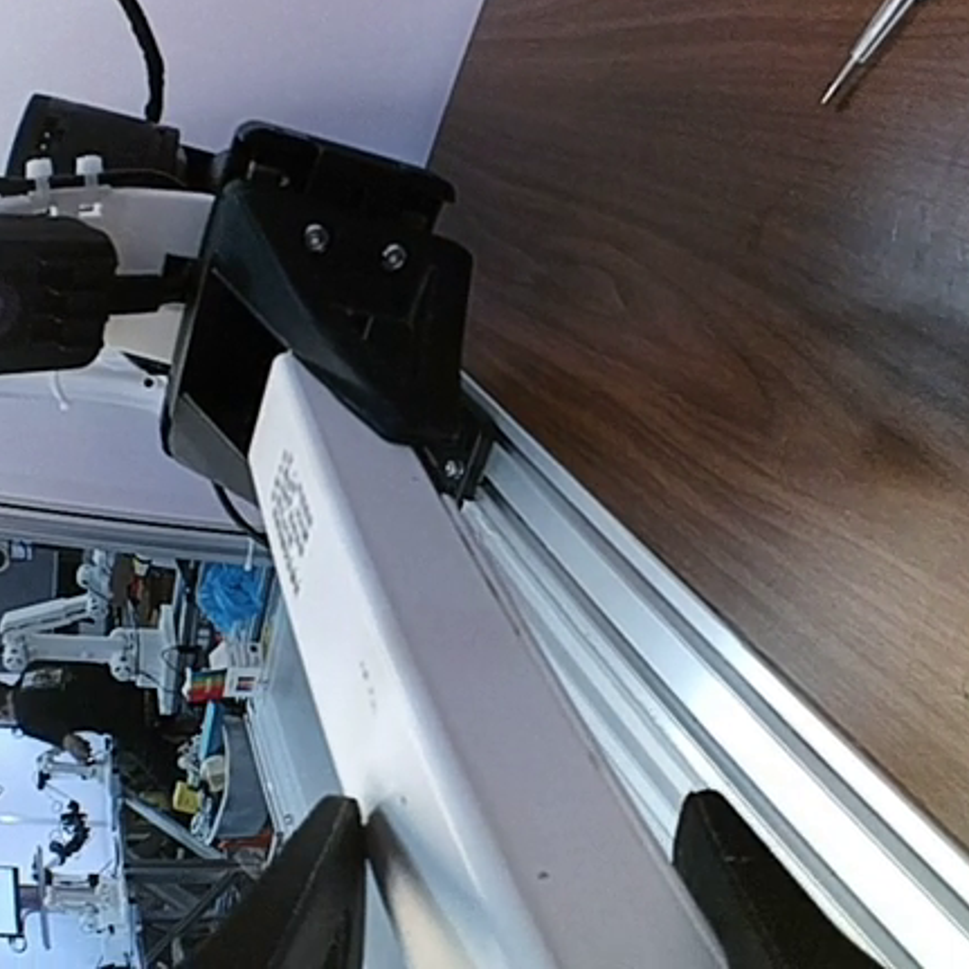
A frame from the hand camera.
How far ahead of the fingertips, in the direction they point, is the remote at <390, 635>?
I'd say 1.3 centimetres.
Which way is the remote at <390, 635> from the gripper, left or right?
For the remote at <390, 635>, it's left.
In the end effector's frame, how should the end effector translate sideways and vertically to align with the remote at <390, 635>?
You'd move 1.7 centimetres to the left and 2.4 centimetres up.
